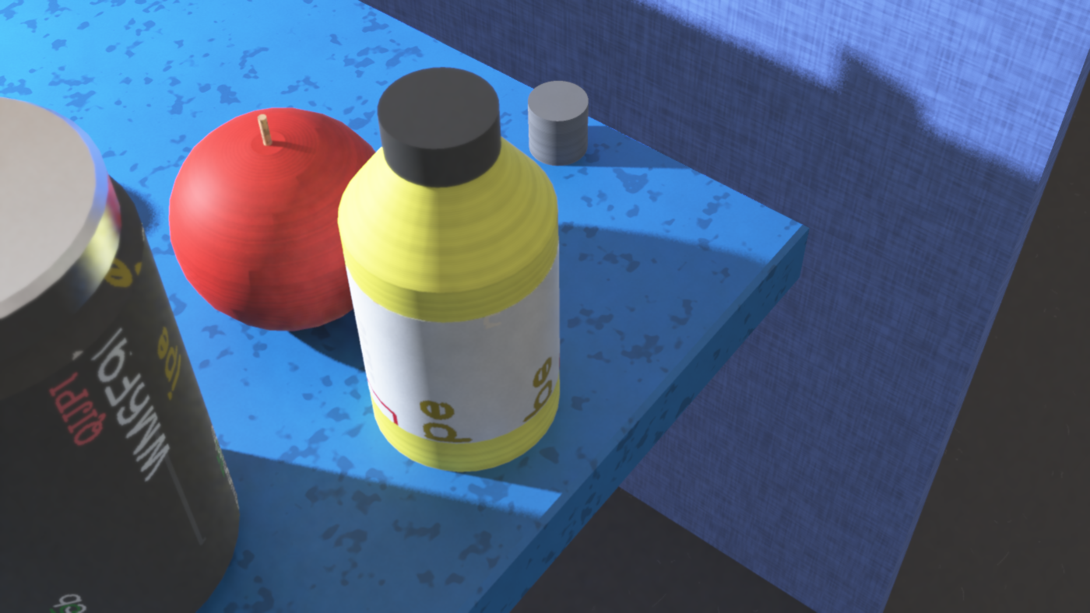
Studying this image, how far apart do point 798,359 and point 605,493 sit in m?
0.605

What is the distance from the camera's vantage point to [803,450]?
3.517 ft

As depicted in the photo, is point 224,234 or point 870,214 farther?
point 870,214

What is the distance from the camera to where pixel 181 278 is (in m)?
0.453

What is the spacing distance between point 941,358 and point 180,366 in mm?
677

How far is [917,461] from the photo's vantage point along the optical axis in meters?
0.989

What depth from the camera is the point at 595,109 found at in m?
0.968

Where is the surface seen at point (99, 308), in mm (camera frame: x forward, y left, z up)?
(284, 94, 0)

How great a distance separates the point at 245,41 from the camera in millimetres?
533

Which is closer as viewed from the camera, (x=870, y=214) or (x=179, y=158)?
(x=179, y=158)

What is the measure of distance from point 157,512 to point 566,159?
21.2 centimetres

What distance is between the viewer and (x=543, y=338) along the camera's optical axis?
14.72 inches

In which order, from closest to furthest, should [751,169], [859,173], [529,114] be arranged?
[529,114] → [859,173] → [751,169]

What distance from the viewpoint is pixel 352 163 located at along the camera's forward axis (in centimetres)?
40.4

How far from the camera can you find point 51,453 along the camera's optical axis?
290mm

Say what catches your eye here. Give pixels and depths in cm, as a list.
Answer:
- bottle (454, 276): 33.8 cm

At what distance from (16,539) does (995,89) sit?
59.3 cm

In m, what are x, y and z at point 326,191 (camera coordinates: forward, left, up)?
(0.395, 0.064, 0.034)
